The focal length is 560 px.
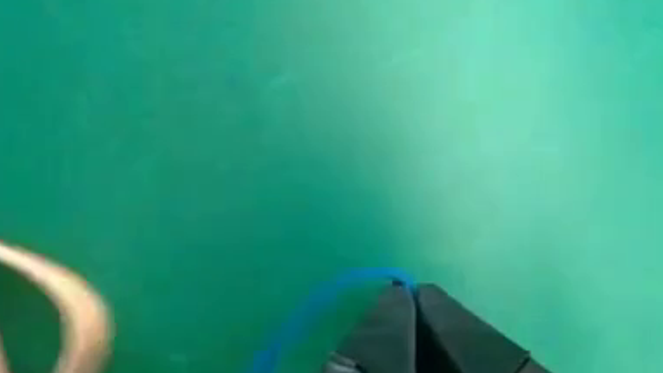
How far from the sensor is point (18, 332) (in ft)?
0.445

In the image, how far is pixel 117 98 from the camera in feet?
0.453

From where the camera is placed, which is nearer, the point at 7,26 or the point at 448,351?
the point at 448,351

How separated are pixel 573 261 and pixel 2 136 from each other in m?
0.140

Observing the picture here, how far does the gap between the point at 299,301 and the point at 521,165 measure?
0.205ft

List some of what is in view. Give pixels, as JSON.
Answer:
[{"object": "thin blue rubber band", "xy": [280, 344]}]

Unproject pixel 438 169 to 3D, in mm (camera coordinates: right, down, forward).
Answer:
(26, -4, 135)

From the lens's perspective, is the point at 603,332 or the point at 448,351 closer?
the point at 448,351

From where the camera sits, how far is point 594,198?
0.133 metres

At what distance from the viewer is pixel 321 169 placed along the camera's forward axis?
0.445 ft

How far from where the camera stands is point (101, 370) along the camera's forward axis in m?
0.135

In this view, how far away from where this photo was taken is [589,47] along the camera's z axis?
134mm

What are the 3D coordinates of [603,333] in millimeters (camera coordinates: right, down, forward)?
(66, 36, 132)

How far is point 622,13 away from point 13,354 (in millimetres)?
167

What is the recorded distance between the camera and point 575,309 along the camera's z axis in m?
0.132

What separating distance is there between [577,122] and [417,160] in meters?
0.040

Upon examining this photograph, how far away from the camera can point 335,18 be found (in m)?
0.137
